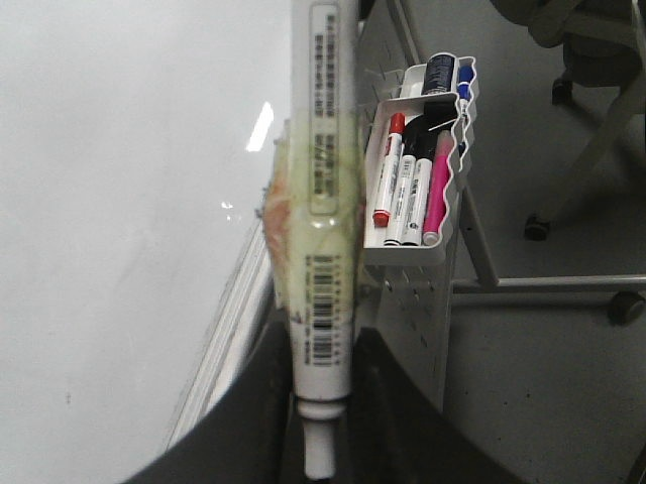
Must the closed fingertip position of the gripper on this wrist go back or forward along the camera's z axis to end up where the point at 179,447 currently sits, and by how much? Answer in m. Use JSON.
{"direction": "back", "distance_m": 0.049}

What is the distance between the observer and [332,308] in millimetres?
109

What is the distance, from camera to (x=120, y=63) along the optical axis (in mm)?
273

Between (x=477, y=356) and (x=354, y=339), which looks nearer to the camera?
(x=354, y=339)

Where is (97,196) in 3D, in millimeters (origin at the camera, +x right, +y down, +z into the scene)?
(-105, -12, 233)

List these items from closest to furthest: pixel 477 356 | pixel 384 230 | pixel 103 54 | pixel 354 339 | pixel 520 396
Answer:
pixel 354 339, pixel 103 54, pixel 384 230, pixel 520 396, pixel 477 356

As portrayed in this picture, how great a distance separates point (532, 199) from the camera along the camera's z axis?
3.926 ft

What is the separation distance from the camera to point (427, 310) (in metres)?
0.626

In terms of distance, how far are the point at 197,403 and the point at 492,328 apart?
37.49 inches

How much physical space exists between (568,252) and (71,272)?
1.076 meters

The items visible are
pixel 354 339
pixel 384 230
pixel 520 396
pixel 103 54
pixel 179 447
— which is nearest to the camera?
pixel 179 447

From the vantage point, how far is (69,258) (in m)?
0.215

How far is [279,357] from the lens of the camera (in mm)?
95

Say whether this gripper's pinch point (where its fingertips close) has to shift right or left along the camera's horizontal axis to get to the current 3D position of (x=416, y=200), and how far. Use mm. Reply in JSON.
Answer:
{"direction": "right", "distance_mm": 83}

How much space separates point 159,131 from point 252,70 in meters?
0.083

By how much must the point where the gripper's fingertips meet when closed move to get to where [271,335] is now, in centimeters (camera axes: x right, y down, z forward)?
(-1.1, -0.9, -1.0)

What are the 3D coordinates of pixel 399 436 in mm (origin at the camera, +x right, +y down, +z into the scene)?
(11, 31, 72)

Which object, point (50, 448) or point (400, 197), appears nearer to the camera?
point (50, 448)

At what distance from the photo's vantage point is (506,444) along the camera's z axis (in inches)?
35.98

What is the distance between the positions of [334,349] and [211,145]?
0.629ft

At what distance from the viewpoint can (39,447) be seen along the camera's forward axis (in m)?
0.180

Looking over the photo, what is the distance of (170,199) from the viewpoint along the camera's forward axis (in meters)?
0.248

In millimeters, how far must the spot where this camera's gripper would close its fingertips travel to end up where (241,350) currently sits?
112

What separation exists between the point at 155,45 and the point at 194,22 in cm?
3.5

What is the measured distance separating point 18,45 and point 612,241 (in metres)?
1.121

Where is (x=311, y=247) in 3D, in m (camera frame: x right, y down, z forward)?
(-0.003, 0.006, 0.110)

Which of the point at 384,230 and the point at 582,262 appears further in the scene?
the point at 582,262
